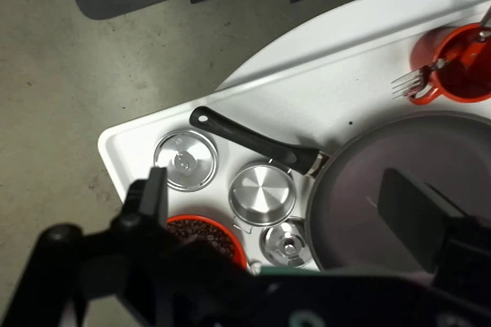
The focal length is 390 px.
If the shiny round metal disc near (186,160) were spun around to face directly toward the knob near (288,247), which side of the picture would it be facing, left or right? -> Right.
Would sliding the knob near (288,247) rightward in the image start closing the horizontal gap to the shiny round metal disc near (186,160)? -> No.
